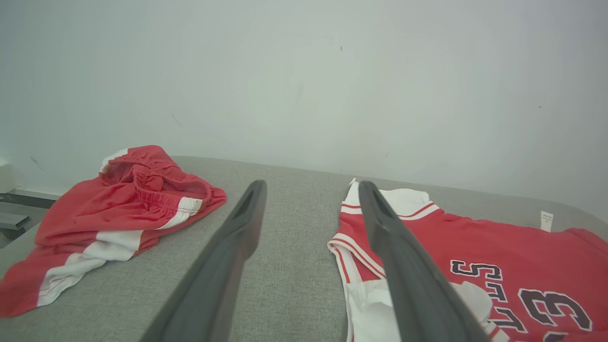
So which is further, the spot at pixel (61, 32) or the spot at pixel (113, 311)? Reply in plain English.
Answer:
The spot at pixel (61, 32) is the farther one.
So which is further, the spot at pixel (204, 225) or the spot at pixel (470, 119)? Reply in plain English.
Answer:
The spot at pixel (470, 119) is the farther one.
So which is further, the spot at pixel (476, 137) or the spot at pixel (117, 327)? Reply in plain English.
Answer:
The spot at pixel (476, 137) is the farther one.
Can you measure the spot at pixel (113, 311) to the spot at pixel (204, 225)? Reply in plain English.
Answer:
Just about 4.7 in.
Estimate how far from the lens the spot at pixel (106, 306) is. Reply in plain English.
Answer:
7.6 in, roughly.
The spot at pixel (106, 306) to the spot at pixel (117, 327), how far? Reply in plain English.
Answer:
They're about 1.0 in apart.
